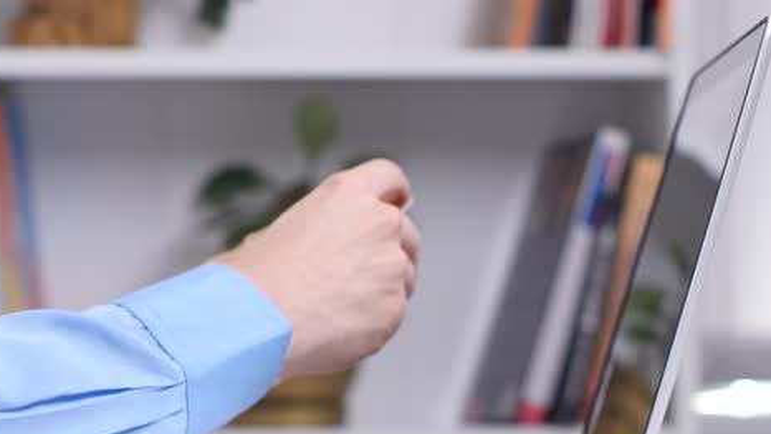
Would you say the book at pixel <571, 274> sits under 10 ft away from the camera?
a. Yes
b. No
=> a
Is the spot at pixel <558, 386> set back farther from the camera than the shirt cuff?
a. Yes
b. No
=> a
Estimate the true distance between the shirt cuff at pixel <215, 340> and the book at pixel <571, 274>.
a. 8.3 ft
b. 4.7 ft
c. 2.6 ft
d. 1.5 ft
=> c
